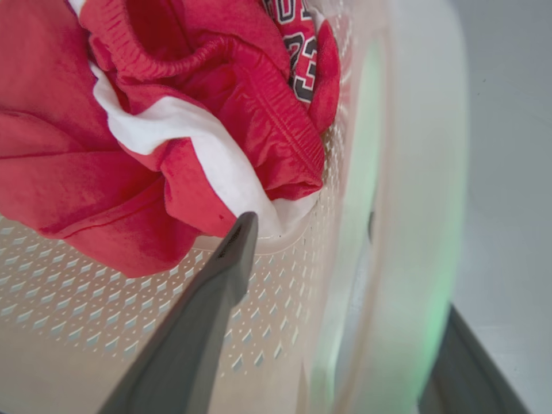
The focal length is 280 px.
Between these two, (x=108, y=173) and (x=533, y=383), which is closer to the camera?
(x=108, y=173)

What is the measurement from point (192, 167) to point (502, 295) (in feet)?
0.86

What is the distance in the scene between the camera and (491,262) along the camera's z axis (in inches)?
8.36

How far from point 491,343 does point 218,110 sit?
296 mm

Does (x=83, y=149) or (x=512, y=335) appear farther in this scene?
(x=512, y=335)

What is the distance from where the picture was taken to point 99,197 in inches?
7.17

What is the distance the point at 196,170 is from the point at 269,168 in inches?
1.72

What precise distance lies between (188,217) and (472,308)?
0.791ft

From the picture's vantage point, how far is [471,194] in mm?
203

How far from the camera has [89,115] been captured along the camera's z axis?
179 mm

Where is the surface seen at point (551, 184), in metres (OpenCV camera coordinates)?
(0.205, -0.017, 0.187)

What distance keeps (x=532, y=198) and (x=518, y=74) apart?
9.1 centimetres

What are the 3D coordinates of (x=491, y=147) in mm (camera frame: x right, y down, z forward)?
(157, -44, 190)

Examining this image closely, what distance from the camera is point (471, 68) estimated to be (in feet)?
0.58

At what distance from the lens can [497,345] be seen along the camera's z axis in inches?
9.14

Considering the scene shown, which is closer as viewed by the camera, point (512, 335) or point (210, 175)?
point (210, 175)

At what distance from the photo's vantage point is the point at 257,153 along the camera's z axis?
0.591ft

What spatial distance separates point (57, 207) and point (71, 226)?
0.01 meters

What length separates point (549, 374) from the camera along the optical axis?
229 mm

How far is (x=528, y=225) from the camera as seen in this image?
19.8cm

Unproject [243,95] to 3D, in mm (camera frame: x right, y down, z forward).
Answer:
(-19, -67, 174)
